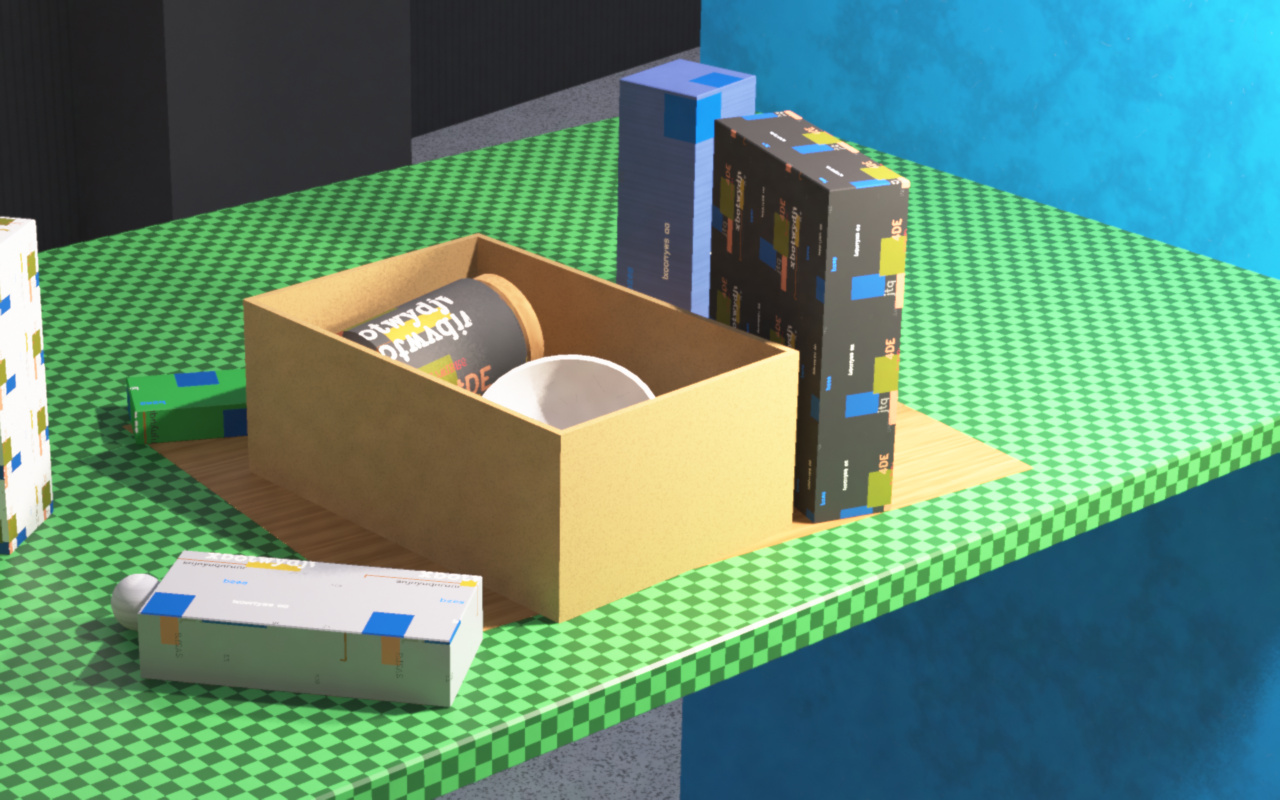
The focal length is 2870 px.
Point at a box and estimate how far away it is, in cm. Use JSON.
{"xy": [816, 293], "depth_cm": 177.5}
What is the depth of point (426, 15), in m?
5.53
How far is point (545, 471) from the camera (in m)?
1.66
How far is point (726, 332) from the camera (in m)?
1.81
